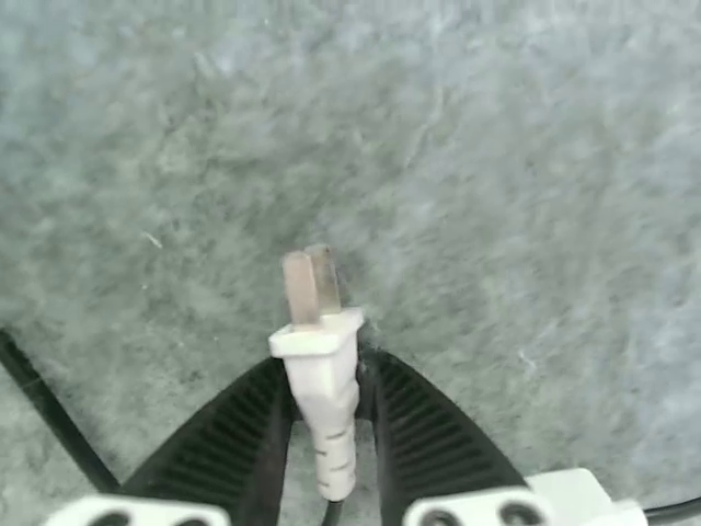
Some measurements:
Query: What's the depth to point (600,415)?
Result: roughly 14.3 cm
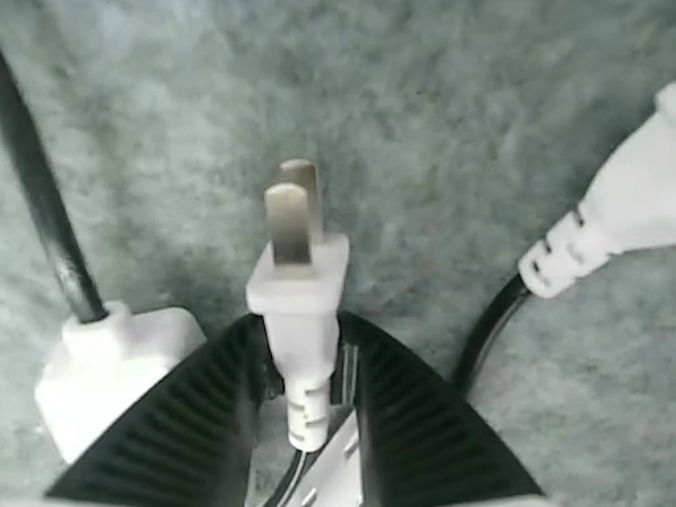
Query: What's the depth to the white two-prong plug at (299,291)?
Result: roughly 9.9 cm
